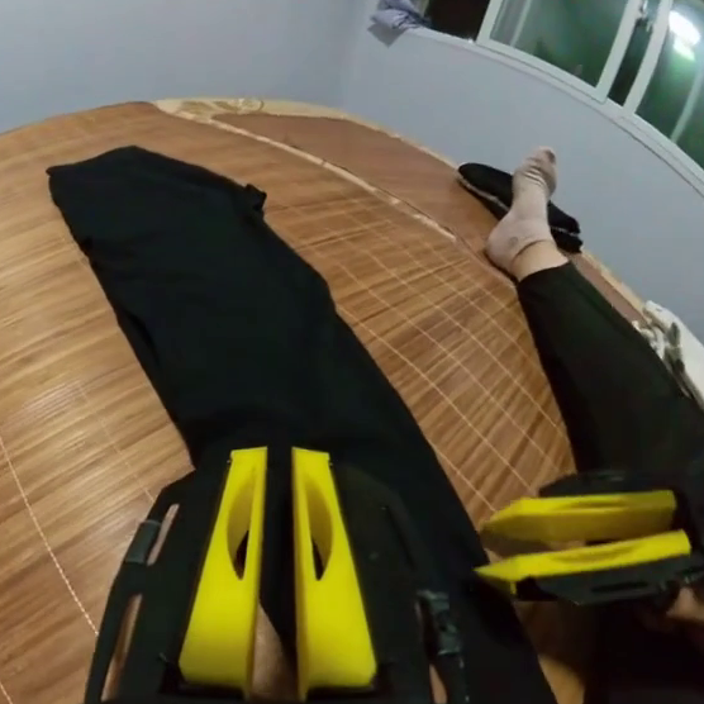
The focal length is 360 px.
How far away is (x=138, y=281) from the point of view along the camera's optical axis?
322 millimetres

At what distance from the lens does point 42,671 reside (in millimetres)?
85

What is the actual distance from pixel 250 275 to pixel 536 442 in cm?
35.5

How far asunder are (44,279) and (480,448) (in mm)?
483

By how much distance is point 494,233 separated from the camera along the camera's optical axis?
71.0cm

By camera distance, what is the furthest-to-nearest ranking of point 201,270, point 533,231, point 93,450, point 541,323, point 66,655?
point 533,231 > point 541,323 > point 201,270 > point 93,450 > point 66,655

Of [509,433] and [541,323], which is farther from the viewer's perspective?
[541,323]

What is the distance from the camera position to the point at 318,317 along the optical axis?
0.35m

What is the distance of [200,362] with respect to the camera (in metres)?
0.27

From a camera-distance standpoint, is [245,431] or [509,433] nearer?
[245,431]

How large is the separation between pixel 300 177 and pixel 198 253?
0.37 metres

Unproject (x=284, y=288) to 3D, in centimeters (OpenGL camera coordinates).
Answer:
(-6.7, 6.8, -37.1)

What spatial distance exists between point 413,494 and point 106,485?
218 millimetres

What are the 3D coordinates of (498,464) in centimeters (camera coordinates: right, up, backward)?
(14.4, -9.8, -32.4)

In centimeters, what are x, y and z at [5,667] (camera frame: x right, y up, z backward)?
(-18.4, -15.8, -7.4)

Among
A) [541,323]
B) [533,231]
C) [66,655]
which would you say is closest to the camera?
[66,655]

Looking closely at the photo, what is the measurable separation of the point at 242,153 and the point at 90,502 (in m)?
0.76

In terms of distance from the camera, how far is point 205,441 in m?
0.23

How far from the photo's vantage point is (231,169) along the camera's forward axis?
627 mm

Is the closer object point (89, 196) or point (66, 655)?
point (66, 655)

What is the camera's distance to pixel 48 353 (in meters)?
0.24

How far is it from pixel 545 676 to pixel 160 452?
352 mm

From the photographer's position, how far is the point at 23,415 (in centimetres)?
19.0
